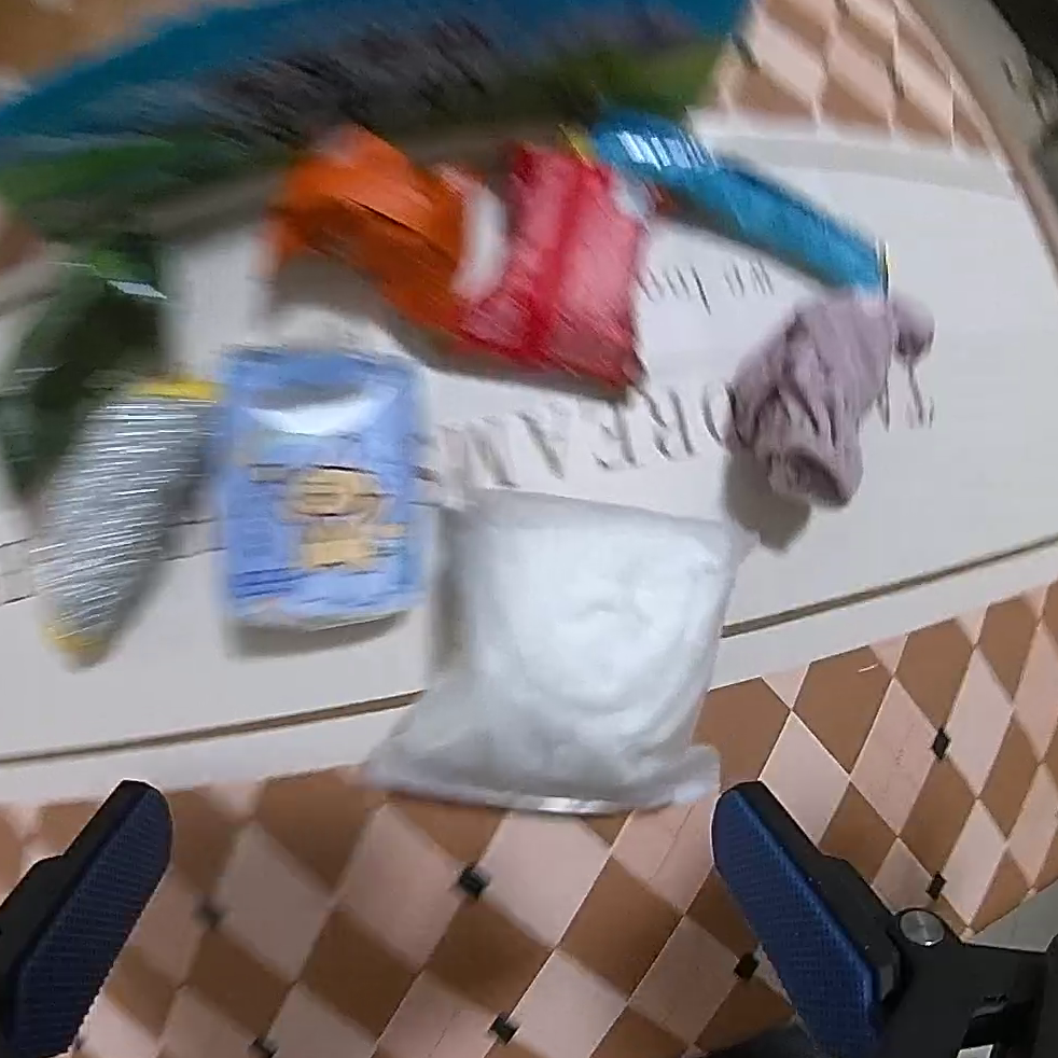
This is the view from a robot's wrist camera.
check: width of the light blue packet seen at (323,524) < 10 centimetres? Reply YES or NO. -> YES.
depth from camera for the red packet seen at (556,309)
Give it in cm. -> 22.0
So how far away from us is the light blue packet seen at (323,524) in this picture? Give it in cm. -> 22.4
How much distance separates the camera from the white bag seen at (574,688)? Give it in cm. -> 20.4
